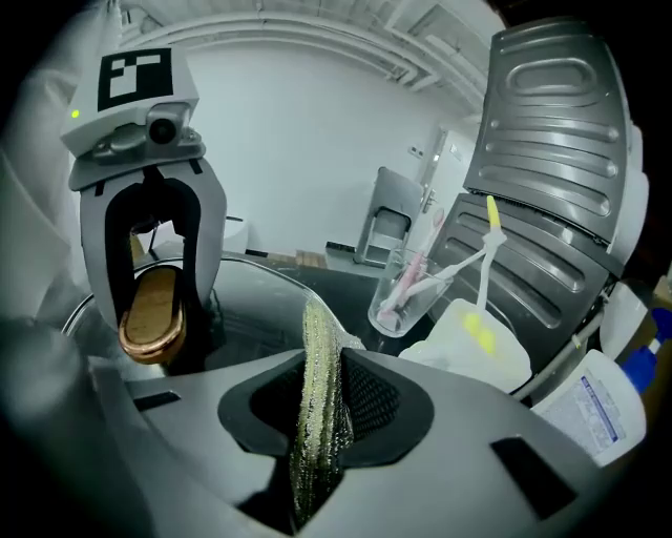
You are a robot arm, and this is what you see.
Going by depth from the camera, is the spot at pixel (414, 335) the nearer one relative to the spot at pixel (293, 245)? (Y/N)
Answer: Y
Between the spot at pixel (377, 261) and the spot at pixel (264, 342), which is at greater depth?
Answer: the spot at pixel (377, 261)
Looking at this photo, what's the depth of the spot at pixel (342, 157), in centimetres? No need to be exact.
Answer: 153 cm
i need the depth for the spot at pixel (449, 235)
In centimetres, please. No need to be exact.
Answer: 48 cm
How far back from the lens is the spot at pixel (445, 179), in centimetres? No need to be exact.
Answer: 172 cm
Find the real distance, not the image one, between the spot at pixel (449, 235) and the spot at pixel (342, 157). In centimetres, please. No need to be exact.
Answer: 157 cm
